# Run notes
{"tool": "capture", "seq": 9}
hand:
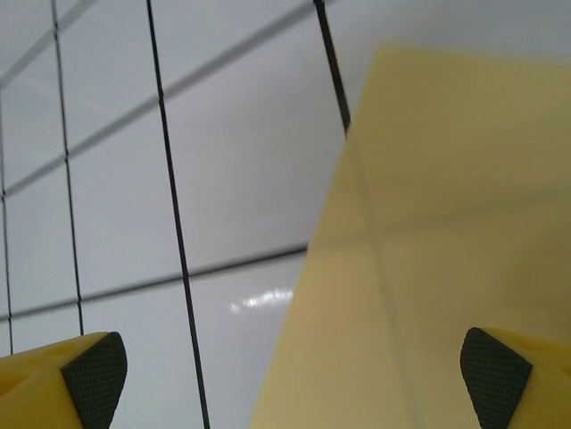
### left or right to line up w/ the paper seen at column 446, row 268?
Right.

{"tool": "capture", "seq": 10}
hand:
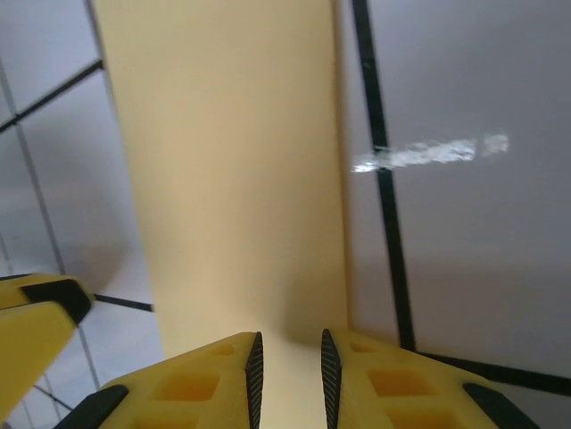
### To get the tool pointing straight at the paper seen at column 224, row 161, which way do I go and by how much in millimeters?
Left 20 millimetres, up 40 millimetres.

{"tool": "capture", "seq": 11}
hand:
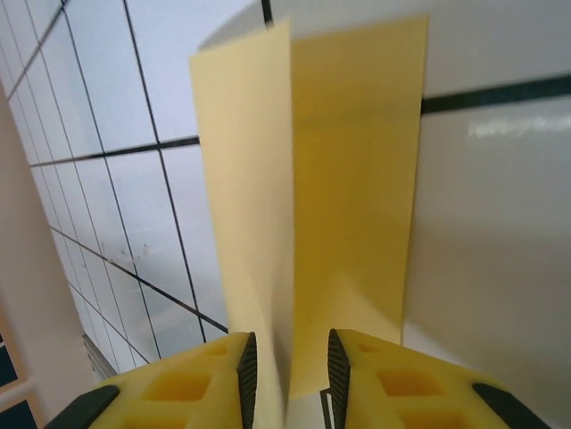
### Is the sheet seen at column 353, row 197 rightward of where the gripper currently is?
Yes.

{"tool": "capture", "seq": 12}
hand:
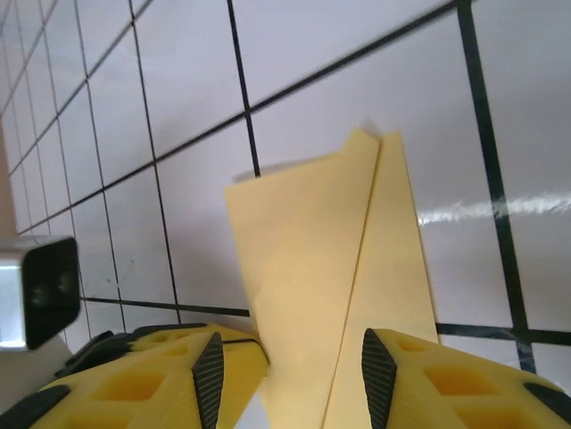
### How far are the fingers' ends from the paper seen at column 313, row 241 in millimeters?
Approx. 64 millimetres.

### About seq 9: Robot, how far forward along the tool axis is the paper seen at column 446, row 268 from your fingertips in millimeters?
Approx. 31 millimetres.

